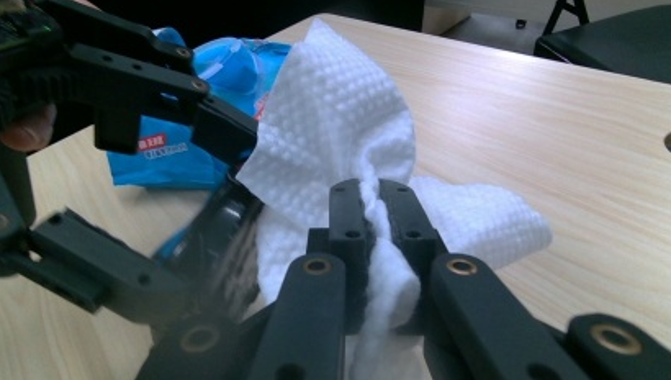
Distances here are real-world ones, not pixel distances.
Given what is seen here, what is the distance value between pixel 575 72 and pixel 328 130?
0.377 meters

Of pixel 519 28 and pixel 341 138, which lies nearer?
pixel 341 138

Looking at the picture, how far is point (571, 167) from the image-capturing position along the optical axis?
0.276 meters

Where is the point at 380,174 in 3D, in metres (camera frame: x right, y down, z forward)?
(0.014, -0.005, 0.107)

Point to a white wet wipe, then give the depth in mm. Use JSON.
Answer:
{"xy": [336, 131], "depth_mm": 104}

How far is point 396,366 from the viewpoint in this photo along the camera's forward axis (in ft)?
0.258

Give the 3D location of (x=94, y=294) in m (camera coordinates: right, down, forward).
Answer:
(-0.060, 0.026, 0.089)

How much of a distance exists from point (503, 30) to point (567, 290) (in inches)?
76.38

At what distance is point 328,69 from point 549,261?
20.2cm

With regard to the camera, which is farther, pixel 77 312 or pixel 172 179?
pixel 172 179

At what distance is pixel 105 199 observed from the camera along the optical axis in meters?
0.351

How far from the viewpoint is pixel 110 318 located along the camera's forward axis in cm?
25.1

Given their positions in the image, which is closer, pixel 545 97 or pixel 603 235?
pixel 603 235

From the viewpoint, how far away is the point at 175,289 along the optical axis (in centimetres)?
9.3

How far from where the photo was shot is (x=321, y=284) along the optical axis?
0.062 metres

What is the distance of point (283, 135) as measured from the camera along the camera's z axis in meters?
0.112

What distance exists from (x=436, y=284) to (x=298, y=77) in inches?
2.75

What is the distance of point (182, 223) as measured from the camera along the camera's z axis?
0.307 metres
